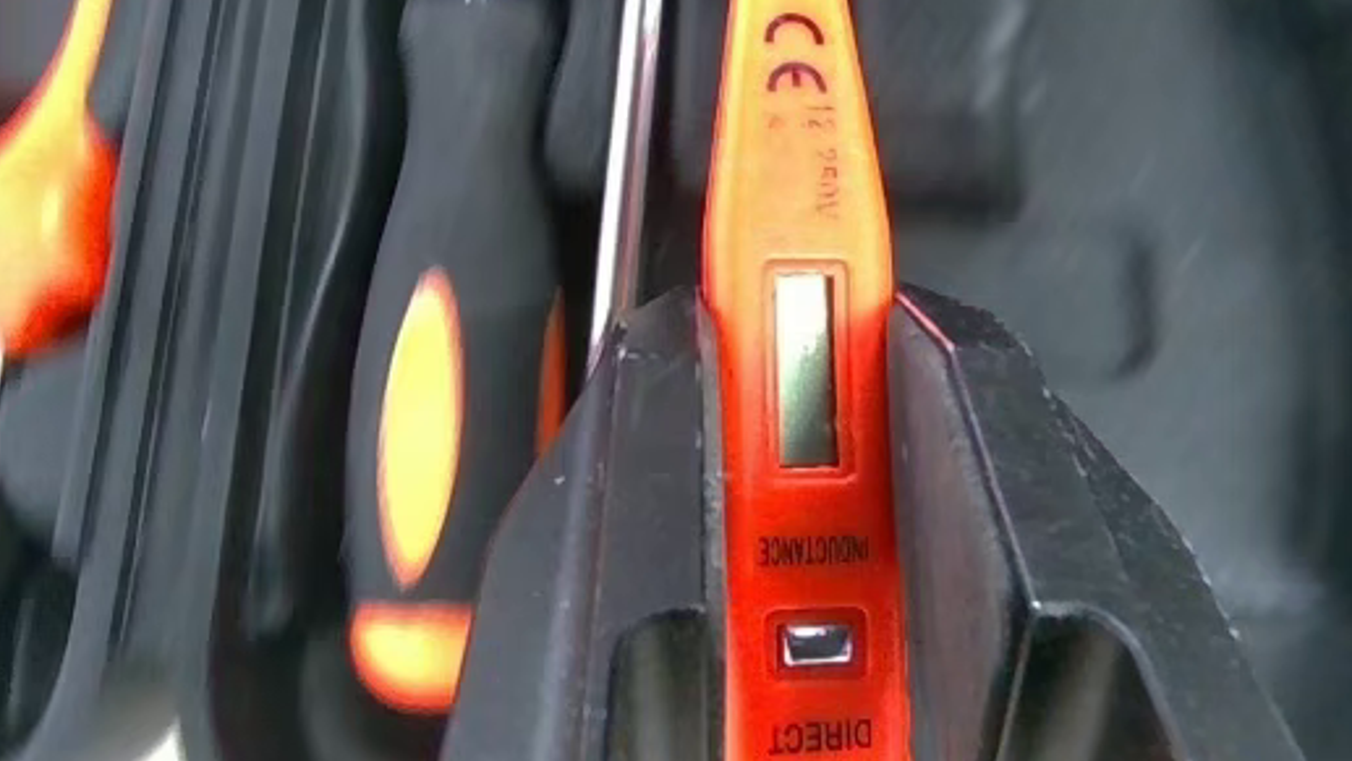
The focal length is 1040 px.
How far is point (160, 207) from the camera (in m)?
0.12
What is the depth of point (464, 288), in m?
0.12
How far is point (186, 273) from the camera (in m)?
0.12
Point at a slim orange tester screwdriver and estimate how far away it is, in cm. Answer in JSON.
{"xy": [791, 265], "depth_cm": 9.1}
